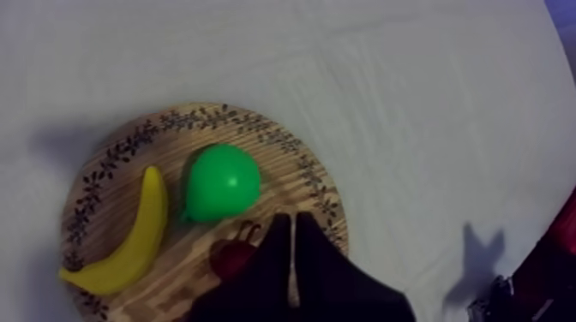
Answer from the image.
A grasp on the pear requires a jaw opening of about 0.070m.
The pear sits 0.302m from the camera.
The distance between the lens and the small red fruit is 0.319m.
